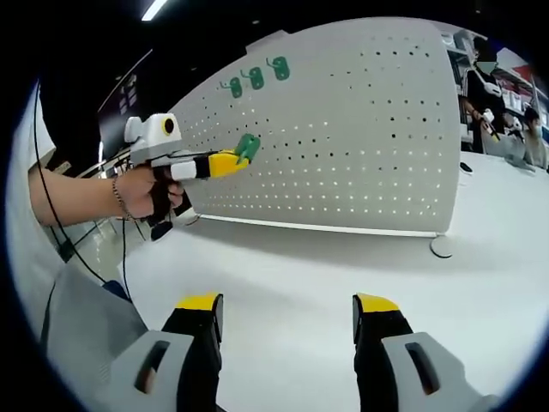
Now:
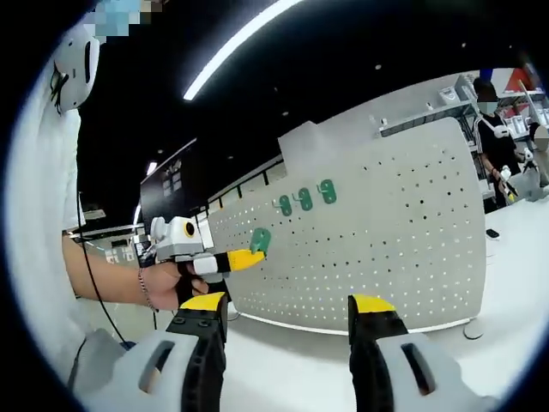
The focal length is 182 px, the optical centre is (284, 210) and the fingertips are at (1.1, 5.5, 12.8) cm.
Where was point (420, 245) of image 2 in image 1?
[385, 148]
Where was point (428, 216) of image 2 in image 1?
[396, 119]
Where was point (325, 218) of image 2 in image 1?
[277, 96]
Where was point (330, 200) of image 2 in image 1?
[282, 77]
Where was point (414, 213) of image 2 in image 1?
[380, 112]
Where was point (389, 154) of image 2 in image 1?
[354, 36]
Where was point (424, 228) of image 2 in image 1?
[390, 130]
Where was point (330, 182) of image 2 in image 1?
[283, 59]
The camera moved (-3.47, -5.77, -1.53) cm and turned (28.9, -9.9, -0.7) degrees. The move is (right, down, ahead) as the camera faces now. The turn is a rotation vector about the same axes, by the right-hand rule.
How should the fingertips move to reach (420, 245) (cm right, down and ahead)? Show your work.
Same point in image 1: (385, 148)
Lens distortion: too large to triangulate
Depth: about 23.1 cm
Right of the camera: about 22.1 cm
Down from the camera: about 5.7 cm
Offset = (right, down, depth) - fingertips = (22.1, 5.7, 23.1) - (1.1, 5.5, 12.8) = (21.0, 0.2, 10.3) cm
Would the fingertips close on that exact spot? no
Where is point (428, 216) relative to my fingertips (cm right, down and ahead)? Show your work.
Same point in image 1: (396, 119)
Lens distortion: too large to triangulate
Depth: about 22.0 cm
Right of the camera: about 22.6 cm
Down from the camera: about 0.9 cm
Offset = (right, down, depth) - fingertips = (22.6, 0.9, 22.0) - (1.1, 5.5, 12.8) = (21.5, -4.6, 9.2) cm
Would the fingertips close on that exact spot? no
